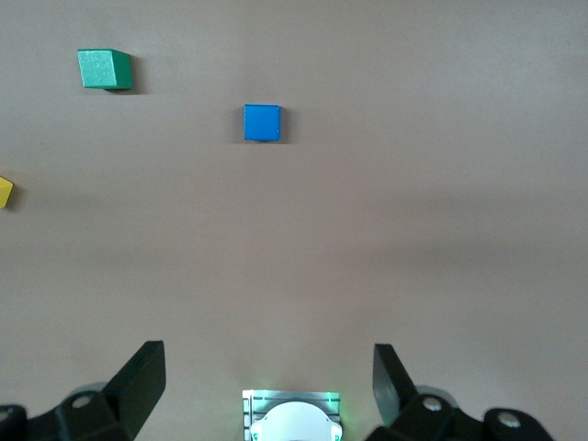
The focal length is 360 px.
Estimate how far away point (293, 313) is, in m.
0.658
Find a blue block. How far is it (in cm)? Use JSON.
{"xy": [260, 117], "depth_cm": 51.0}
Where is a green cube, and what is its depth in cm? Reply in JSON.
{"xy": [105, 68], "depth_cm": 48.8}
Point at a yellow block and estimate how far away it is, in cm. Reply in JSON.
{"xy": [5, 184], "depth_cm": 58.0}
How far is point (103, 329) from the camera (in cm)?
67.6
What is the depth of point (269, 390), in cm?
71.3
